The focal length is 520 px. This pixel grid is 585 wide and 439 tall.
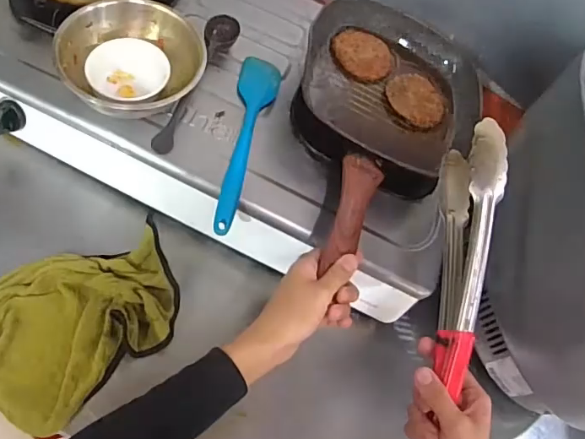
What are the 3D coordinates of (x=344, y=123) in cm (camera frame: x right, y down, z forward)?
(6.2, -10.9, 59.5)

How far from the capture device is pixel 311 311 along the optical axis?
1.402ft

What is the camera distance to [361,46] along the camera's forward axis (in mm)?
645

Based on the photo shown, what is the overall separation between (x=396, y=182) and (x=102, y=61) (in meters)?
0.40

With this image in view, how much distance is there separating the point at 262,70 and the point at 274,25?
8.6 cm

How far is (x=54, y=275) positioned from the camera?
1.797ft

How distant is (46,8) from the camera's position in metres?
0.60

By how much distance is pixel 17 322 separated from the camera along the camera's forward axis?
51.8 centimetres

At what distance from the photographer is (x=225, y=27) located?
2.053 ft

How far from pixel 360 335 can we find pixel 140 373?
286 mm

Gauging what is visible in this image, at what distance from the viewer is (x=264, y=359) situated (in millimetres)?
407

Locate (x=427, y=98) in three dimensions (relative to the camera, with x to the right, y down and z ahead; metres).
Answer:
(0.176, -0.149, 0.638)

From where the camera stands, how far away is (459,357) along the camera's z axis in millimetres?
413

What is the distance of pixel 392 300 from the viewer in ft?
2.00

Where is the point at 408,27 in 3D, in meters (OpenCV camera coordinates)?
(0.169, -0.255, 0.670)
